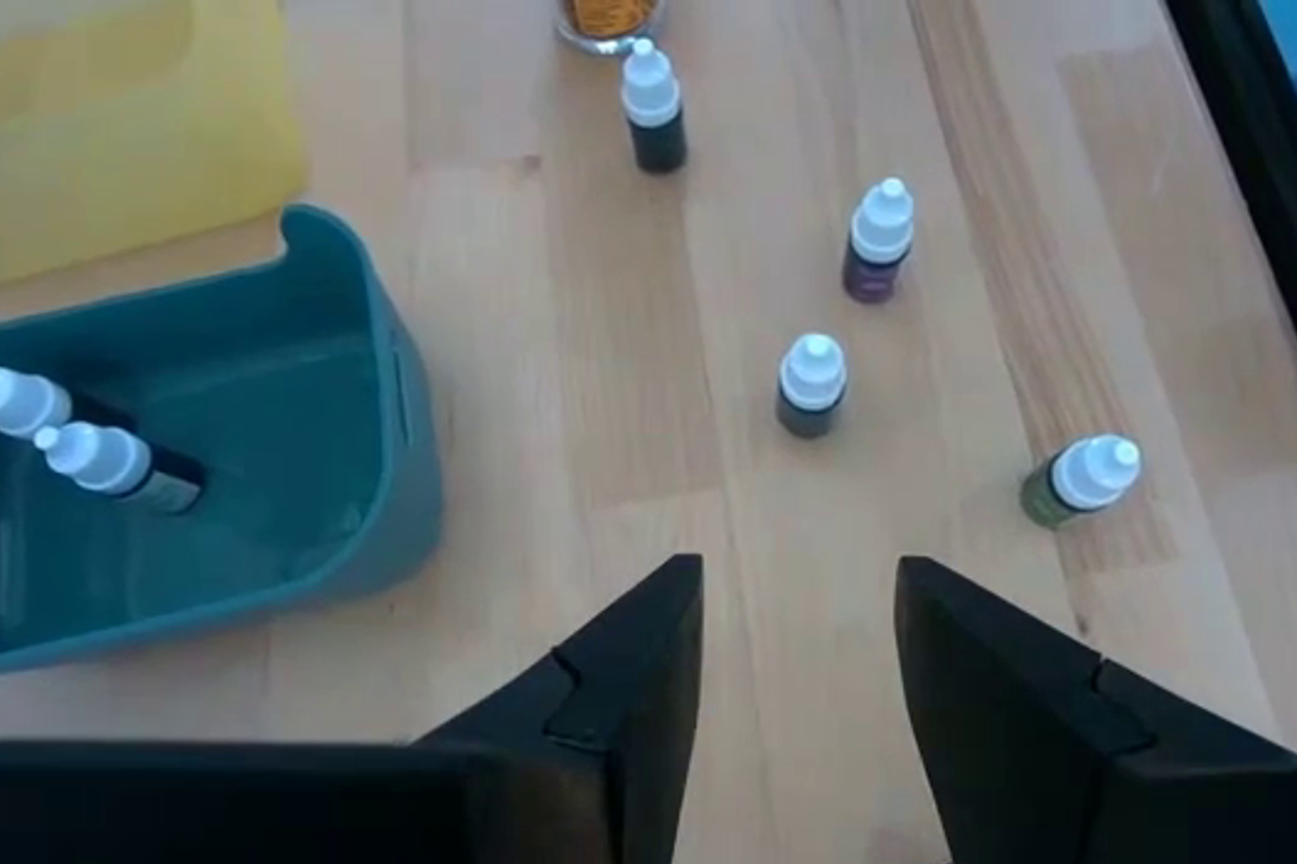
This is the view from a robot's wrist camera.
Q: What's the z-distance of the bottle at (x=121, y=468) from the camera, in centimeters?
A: About 21.6 centimeters.
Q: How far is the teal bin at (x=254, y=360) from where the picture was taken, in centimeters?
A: About 25.6 centimeters.
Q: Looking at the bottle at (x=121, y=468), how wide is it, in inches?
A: About 0.7 inches.
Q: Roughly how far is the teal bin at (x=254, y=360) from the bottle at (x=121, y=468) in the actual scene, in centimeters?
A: About 5.4 centimeters.
